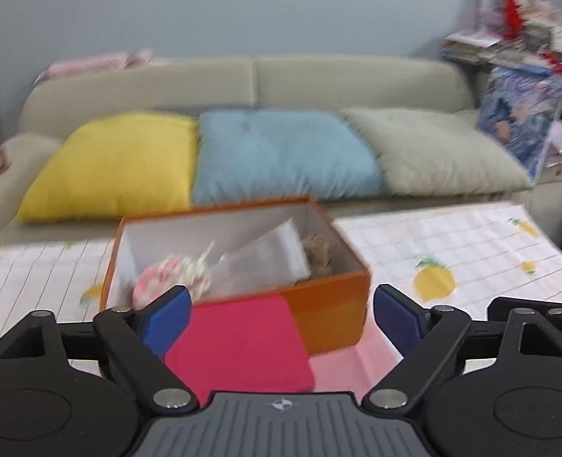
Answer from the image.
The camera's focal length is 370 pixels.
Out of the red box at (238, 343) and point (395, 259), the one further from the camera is point (395, 259).
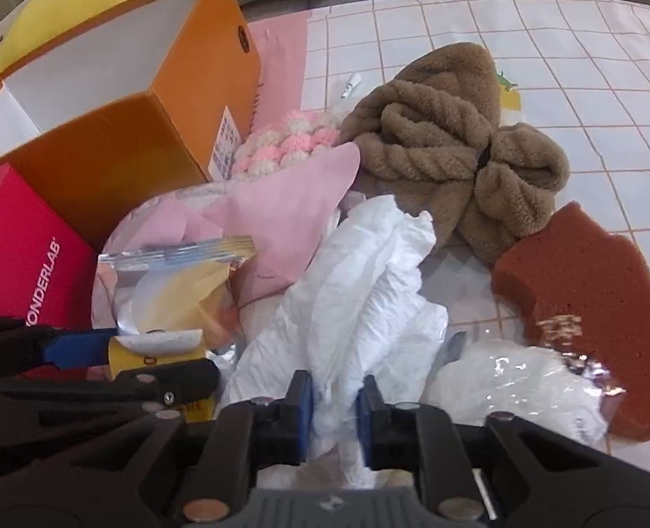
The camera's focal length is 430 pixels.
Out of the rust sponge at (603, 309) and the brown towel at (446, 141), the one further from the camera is the brown towel.
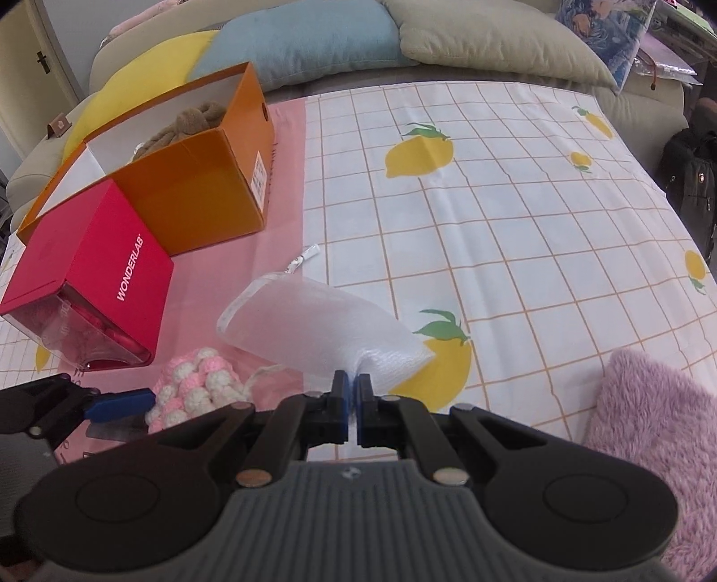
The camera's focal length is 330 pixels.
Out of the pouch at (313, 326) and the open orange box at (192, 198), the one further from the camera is the open orange box.
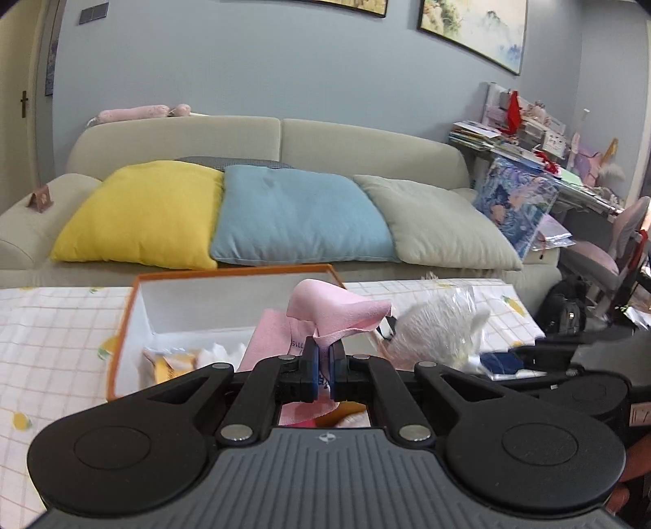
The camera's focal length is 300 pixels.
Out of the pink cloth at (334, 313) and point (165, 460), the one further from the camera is the pink cloth at (334, 313).
